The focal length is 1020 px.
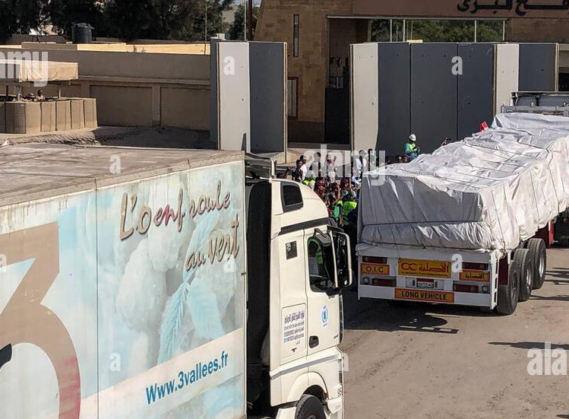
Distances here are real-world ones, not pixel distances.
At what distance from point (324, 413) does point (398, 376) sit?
11.5 ft

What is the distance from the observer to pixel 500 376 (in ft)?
44.8

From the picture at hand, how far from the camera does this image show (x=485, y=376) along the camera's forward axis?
13666 millimetres

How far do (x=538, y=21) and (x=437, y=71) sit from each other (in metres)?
11.3

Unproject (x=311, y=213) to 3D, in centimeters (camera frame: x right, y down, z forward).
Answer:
(27, 4, 1028)

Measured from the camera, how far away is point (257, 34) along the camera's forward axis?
142ft

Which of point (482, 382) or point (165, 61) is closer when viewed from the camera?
point (482, 382)

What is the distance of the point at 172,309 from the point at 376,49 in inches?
1088

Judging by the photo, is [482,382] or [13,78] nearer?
[482,382]

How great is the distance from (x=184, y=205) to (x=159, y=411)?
165 centimetres

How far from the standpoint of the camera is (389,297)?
15920 millimetres

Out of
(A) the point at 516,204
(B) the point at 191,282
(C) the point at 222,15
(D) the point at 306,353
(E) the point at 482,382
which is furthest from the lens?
(C) the point at 222,15

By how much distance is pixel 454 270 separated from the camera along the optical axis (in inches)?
612

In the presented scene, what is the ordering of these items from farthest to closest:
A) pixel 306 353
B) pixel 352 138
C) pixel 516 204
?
1. pixel 352 138
2. pixel 516 204
3. pixel 306 353

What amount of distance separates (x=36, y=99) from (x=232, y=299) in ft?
102

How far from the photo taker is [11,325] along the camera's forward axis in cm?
652

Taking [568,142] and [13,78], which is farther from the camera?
[13,78]

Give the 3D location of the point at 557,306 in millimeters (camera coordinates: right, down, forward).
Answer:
(4673, 1651, 17256)

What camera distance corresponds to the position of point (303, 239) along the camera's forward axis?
1007 centimetres

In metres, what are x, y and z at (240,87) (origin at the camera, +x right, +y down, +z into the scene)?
(-1.44, -3.98, 33.61)

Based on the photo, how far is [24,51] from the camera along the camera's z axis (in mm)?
41562

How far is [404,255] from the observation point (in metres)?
15.7

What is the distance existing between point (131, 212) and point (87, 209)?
0.53m
